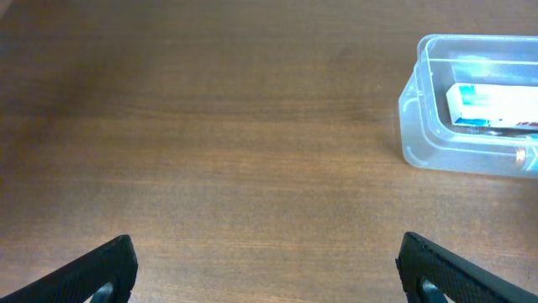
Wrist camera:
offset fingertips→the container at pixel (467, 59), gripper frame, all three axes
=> 24.4 centimeters to the right, 2.9 centimeters up, 27.9 centimeters forward
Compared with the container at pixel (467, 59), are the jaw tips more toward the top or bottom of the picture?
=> bottom
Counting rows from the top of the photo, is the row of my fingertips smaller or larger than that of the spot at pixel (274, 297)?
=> smaller
